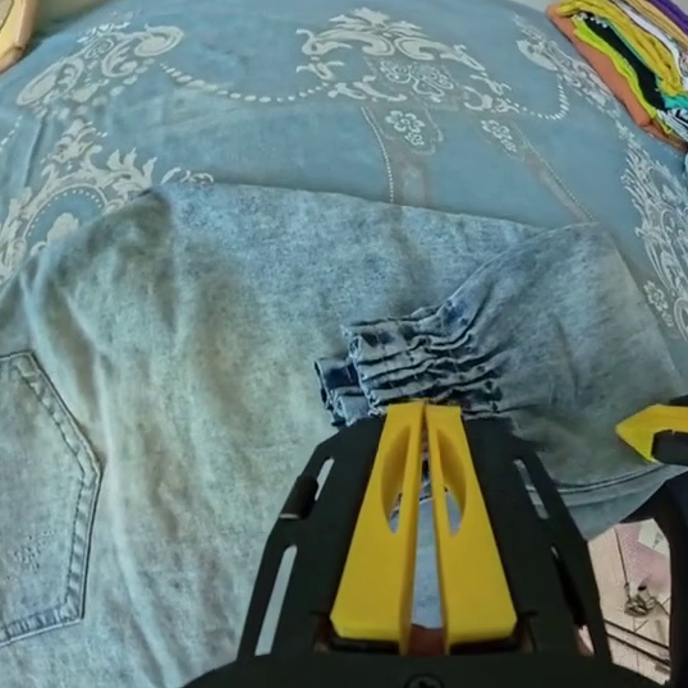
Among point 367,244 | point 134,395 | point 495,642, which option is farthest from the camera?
point 367,244

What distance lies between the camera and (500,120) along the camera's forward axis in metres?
0.391

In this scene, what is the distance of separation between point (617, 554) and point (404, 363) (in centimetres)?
112.7

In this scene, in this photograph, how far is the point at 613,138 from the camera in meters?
0.443

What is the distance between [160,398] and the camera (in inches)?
8.42

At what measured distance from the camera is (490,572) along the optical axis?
5.8cm

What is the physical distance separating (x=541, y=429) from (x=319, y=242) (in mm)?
212

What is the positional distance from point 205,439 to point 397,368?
12.5 centimetres

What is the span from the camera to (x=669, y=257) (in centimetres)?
36.3

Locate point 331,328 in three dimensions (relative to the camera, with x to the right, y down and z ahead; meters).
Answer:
(-0.008, -0.011, 0.248)

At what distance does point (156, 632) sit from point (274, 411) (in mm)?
161

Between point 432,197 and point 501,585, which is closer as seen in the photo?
point 501,585

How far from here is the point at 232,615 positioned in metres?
0.170

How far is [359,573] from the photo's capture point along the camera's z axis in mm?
64

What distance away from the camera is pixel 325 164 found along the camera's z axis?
1.053ft

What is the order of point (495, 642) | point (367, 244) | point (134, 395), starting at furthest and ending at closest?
point (367, 244), point (134, 395), point (495, 642)

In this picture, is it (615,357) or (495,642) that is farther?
(615,357)

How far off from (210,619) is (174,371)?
0.152 metres

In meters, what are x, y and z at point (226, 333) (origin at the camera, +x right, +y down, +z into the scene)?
(-0.078, -0.009, 0.238)

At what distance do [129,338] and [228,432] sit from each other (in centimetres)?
9.3

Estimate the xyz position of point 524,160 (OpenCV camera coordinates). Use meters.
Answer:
(0.196, -0.227, 0.366)

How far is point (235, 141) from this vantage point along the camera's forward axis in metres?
0.320
